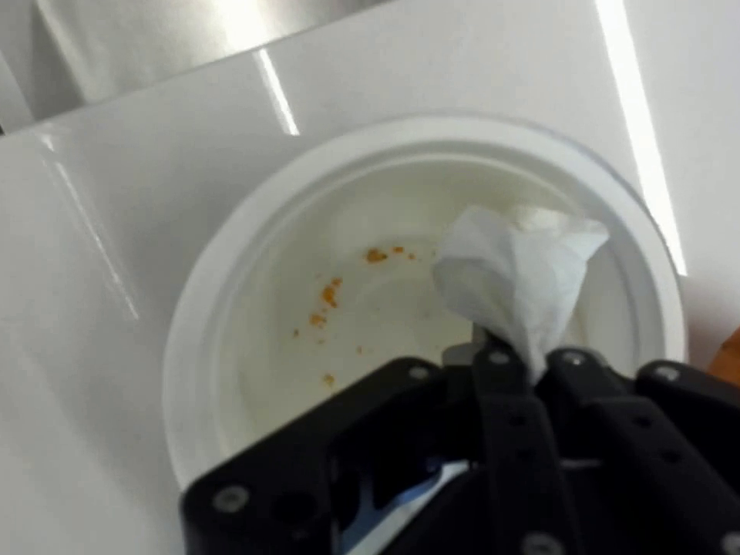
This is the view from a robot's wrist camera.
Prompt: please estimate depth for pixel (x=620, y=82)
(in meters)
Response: roughly 0.213 metres

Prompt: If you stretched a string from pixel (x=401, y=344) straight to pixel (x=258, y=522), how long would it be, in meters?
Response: roughly 0.140 metres

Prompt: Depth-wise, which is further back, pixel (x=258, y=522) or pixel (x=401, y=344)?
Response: pixel (x=401, y=344)

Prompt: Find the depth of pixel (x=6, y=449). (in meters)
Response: roughly 0.203 metres

